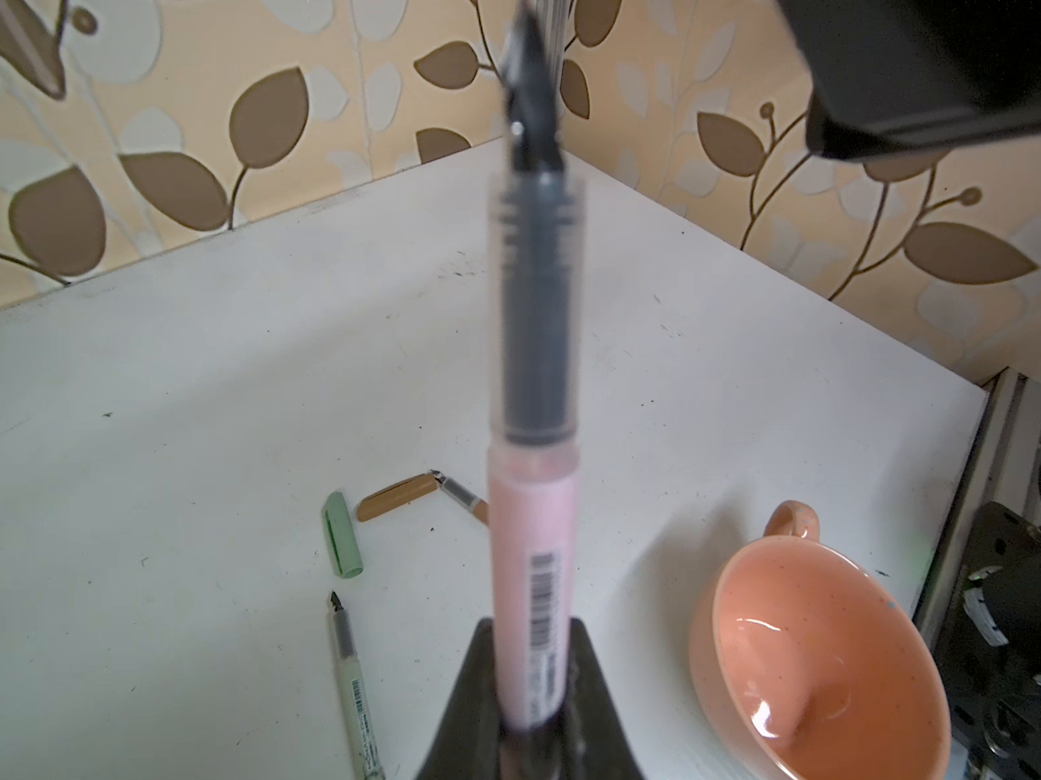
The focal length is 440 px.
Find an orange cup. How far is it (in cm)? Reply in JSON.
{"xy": [815, 675], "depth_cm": 27.5}
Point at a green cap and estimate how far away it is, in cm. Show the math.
Location: (345, 552)
Edges: (330, 495), (352, 577)
Size in pixels = √((352 − 330)² + (577 − 495)²) = 85 px
Real size ≈ 5.9 cm
Distance = focal length × real size / size in pixels = 440 × 5.9 / 85 = 30.5 cm
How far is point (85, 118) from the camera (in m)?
0.401
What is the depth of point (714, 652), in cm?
22.1
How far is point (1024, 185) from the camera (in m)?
0.427
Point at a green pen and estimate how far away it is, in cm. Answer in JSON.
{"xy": [363, 746], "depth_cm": 24.1}
